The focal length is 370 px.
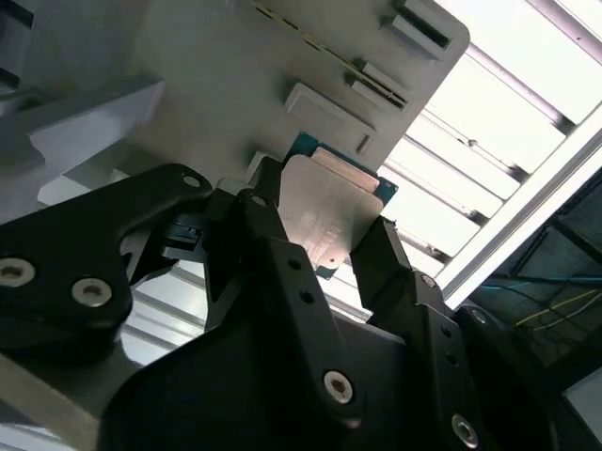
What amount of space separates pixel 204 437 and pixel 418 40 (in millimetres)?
199

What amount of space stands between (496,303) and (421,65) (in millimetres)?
1332

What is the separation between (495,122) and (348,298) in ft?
0.55

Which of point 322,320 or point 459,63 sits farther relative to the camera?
point 459,63

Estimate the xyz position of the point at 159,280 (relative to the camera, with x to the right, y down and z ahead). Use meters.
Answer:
(-0.112, 0.046, 0.297)

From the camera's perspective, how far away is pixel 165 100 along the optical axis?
226mm

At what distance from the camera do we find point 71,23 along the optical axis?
0.21m

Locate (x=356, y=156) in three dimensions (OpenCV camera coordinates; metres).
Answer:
(0.037, -0.043, 0.237)

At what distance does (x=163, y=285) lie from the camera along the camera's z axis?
0.30 metres

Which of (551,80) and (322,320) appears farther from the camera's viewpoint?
(551,80)

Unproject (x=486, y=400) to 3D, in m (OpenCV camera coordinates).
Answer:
(0.047, 0.045, 0.093)

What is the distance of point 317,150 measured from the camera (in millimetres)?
135

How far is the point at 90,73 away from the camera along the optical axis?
0.721 feet

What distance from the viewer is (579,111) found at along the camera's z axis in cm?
23.5

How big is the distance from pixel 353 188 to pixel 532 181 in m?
0.18

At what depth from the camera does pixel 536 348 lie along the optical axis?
4.733 feet

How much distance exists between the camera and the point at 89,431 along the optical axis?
0.05 metres

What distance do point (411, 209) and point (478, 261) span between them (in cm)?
7.4

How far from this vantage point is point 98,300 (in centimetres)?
6.2

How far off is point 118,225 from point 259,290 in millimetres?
33

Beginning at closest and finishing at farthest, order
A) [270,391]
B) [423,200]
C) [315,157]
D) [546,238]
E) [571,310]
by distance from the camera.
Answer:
[270,391]
[315,157]
[423,200]
[546,238]
[571,310]

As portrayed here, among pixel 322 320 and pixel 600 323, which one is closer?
pixel 322 320

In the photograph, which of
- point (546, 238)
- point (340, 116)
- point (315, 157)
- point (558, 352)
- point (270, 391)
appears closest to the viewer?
point (270, 391)
